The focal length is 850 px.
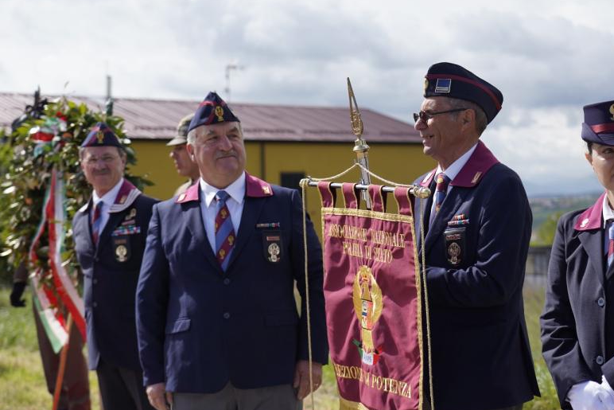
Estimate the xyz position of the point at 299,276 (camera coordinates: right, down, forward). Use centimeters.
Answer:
(-4, 34, 403)

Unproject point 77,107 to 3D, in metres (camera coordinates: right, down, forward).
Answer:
(-1.76, -0.74, 6.56)

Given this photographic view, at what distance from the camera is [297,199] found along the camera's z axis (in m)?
4.09

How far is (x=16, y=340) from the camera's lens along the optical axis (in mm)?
10879

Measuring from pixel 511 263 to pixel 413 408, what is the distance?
68 cm

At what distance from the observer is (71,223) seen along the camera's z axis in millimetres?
6160

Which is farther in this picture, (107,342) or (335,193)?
(107,342)

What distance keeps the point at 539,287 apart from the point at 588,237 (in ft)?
19.3

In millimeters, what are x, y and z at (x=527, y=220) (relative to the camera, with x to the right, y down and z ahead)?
(889, 64, 3403)

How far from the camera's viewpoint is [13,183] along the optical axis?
22.6 feet

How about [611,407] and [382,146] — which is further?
[382,146]

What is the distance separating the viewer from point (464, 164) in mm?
3494

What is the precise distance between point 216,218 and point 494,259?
1.39 metres

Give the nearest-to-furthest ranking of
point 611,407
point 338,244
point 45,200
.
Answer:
point 611,407
point 338,244
point 45,200

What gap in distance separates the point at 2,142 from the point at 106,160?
8902mm

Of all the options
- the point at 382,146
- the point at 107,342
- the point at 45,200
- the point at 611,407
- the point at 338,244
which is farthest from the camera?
the point at 382,146

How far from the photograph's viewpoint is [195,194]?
408 centimetres

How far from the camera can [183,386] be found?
3.79 metres

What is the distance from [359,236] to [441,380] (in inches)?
26.9

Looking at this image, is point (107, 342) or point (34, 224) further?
point (34, 224)

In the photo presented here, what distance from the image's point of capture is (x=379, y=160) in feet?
85.3

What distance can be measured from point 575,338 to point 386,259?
0.83 metres

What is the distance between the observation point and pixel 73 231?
5.58 meters
